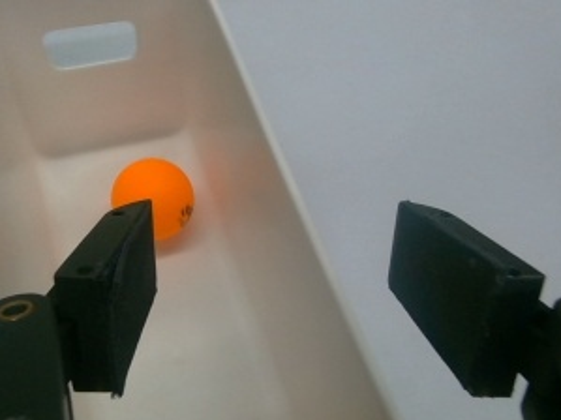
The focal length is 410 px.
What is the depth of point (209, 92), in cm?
19.1
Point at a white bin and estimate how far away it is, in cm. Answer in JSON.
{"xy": [250, 379], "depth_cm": 19.7}
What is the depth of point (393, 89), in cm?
28.6
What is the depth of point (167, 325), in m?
0.203
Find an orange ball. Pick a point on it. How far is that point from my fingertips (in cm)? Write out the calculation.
Where the fingertips would meet: pixel (269, 232), depth ~ 11.2 cm
Orange ball: pixel (154, 180), depth ~ 19.0 cm
Ahead = object depth - fingertip depth = 19.0 - 11.2 = 7.8 cm
Right of the fingertips ~ -4.6 cm
Down from the fingertips ~ -2.3 cm
Total distance = sqrt(ahead**2 + right**2 + down**2) = sqrt(7.8**2 + (-4.6)**2 + (-2.3)**2) = 9.3 cm
